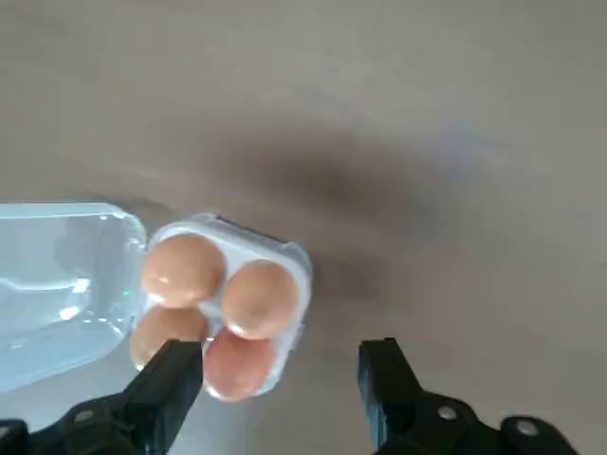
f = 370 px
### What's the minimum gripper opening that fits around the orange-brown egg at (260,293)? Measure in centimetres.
It measures about 4.4cm.

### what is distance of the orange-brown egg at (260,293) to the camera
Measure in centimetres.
It's 21.4cm away.

